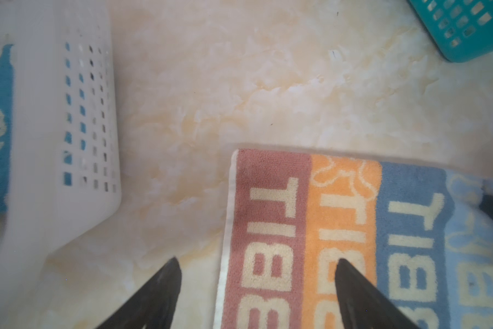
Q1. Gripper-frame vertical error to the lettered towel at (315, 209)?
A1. Go 2 cm down.

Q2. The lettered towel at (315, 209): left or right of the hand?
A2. Right!

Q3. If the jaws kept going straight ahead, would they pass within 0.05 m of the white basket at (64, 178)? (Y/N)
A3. N

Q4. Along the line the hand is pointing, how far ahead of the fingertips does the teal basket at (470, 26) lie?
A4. That'd be 14 cm.

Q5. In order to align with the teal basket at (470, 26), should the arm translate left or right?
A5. My answer: right.

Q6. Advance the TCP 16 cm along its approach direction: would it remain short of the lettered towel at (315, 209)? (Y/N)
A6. N

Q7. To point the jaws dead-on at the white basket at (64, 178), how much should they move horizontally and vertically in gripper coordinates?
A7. Move 9 cm left and 4 cm up.

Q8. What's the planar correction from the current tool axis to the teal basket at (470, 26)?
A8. Move the gripper 19 cm right and 12 cm up.

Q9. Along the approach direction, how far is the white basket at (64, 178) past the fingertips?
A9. 2 cm from the fingertips.

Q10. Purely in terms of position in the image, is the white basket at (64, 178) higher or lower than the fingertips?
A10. In the image, the white basket at (64, 178) appears higher than the fingertips.

